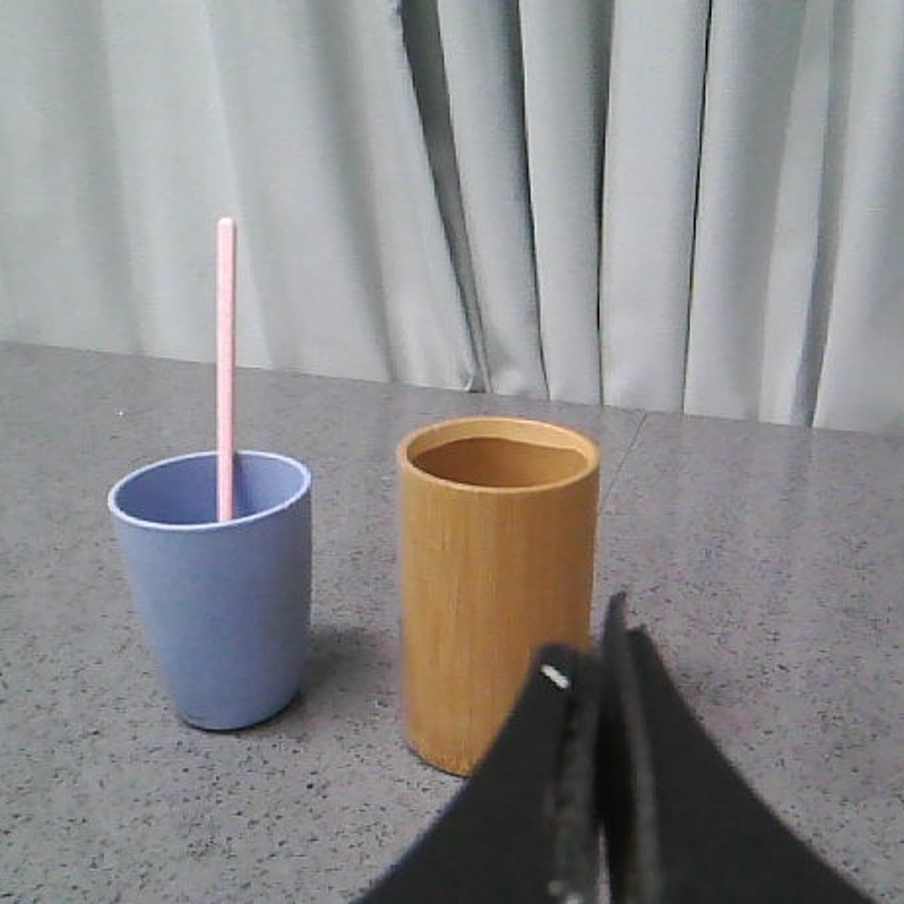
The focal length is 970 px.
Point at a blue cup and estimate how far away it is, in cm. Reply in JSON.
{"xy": [213, 588], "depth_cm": 38.2}
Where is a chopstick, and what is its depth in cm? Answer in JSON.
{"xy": [226, 362], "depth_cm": 43.7}
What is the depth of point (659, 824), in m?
0.07
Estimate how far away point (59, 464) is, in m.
0.68
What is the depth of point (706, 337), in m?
0.79
